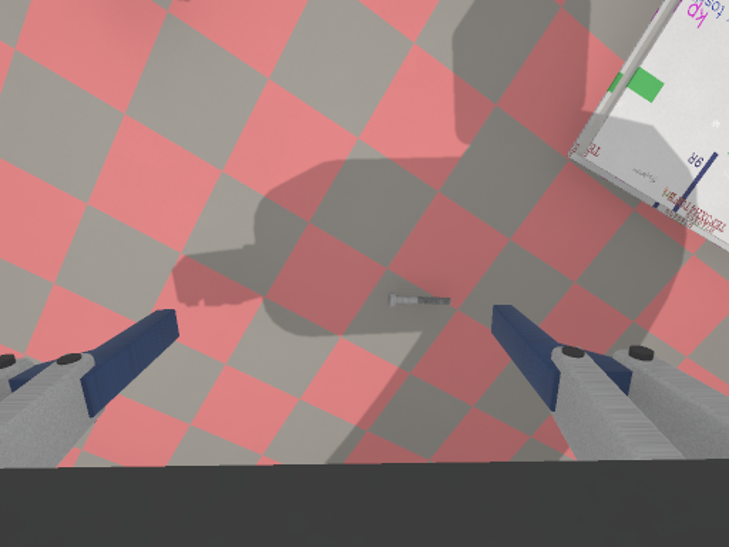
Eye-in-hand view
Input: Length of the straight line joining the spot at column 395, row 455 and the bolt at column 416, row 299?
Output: 77 millimeters
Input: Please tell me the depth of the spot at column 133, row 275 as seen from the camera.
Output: 139 millimeters
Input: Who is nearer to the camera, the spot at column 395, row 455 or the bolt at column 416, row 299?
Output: the bolt at column 416, row 299
